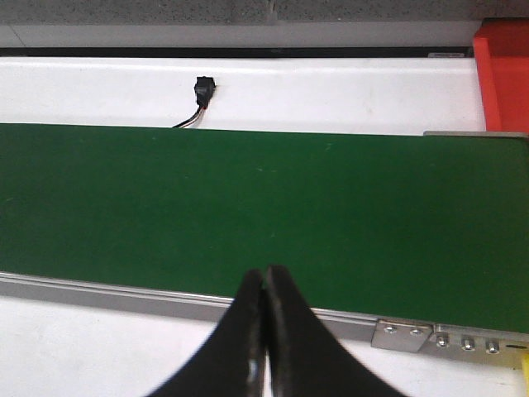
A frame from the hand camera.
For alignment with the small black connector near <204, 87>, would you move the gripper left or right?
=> From what I can see, left.
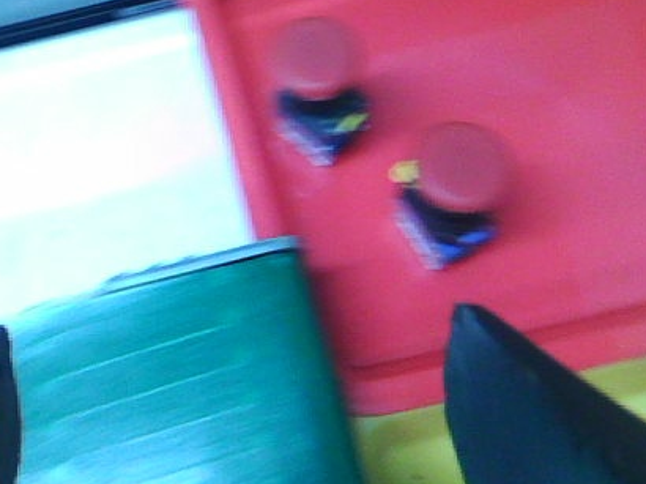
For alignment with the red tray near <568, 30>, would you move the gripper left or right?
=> From what I can see, right.
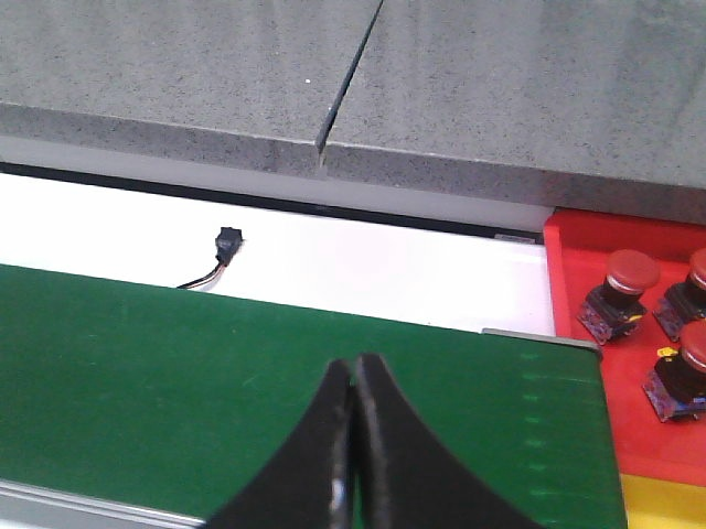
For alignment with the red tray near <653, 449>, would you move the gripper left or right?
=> From what I can see, right.
